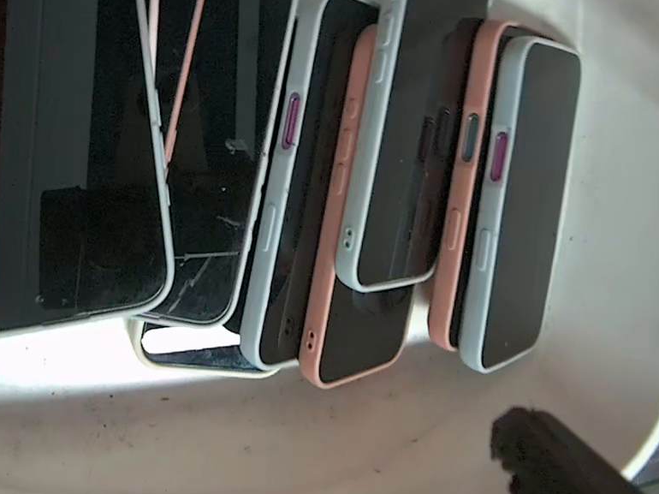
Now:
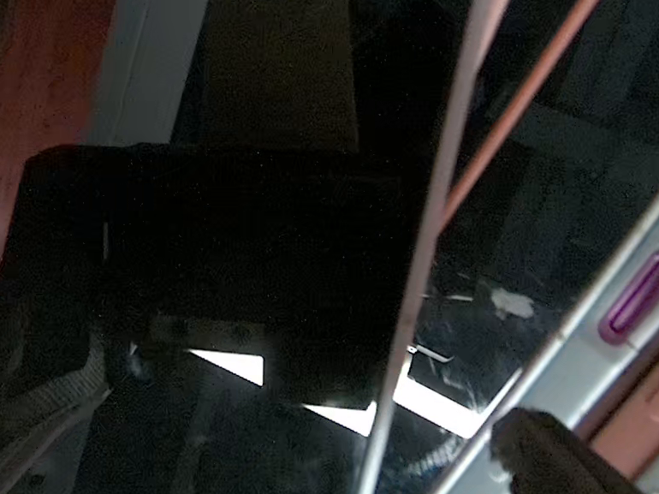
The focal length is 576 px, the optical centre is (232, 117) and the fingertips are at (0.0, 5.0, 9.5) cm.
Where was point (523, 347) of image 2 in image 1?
[250, 168]
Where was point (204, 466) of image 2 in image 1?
[86, 239]
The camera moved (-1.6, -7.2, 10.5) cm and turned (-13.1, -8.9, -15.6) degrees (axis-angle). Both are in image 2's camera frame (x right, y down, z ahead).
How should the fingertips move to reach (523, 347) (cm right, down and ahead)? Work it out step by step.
Same point in image 1: (250, 168)
Lens distortion: small
Corrected for the turn = (250, 168) rotated by (13.1, 8.9, 15.6) degrees = (344, 52)
Disparity in y = 52 - 347 = -295 px
Pixels from centre = 52 - 117 = -65 px
Depth = (focal length * move down - pixels from centre * move ahead) / disparity = (576 * (-7.2) - (-65) * 10.5) / (-295) = (-4147.2 - (-682.5)) / (-295) = -3464.7 / (-295) = 11.7 cm
Right of the camera: about 5.9 cm
Down from the camera: about 4.4 cm
Offset = (right, down, depth) - fingertips = (5.9, 4.4, 11.7) - (0.0, 5.0, 9.5) = (5.9, -0.6, 2.2) cm
Between the fingers? no
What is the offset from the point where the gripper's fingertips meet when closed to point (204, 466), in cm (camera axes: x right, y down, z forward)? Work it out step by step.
Same point in image 1: (86, 239)
Lens distortion: small
Corrected for the turn = (86, 239) rotated by (13.1, 8.9, 15.6) degrees = (171, 76)
Disparity in y = 76 - 466 = -390 px
Pixels from centre = 76 - 117 = -41 px
Depth = (focal length * move down - pixels from centre * move ahead) / disparity = (576 * (-7.2) - (-41) * 10.5) / (-390) = (-4147.2 - (-430.5)) / (-390) = -3716.7 / (-390) = 9.5 cm
Right of the camera: about -0.5 cm
Down from the camera: about 5.4 cm
Offset = (right, down, depth) - fingertips = (-0.5, 5.4, 9.5) - (0.0, 5.0, 9.5) = (-0.5, 0.4, 0.0) cm
Between the fingers? yes
